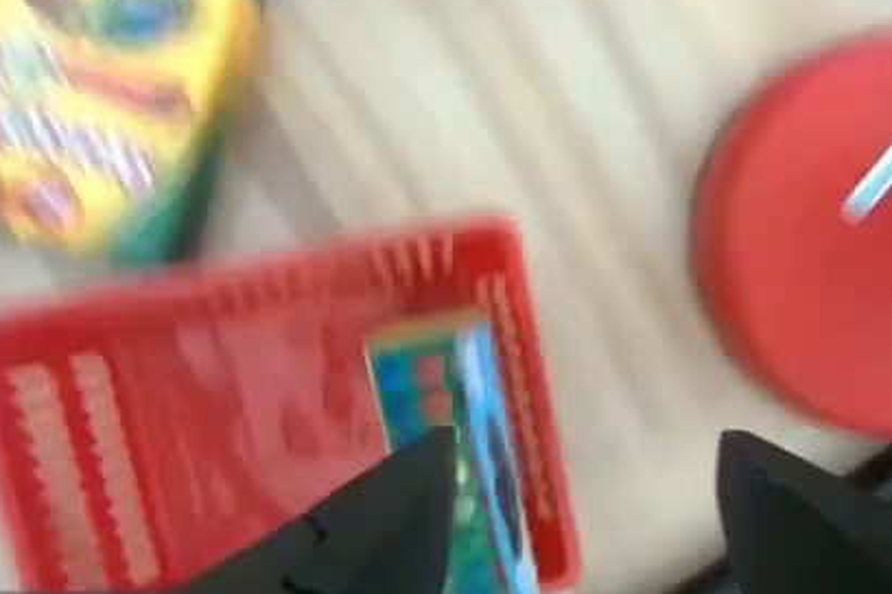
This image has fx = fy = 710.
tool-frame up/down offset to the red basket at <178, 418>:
down 58 mm
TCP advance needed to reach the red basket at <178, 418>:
124 mm
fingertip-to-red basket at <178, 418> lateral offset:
left 135 mm
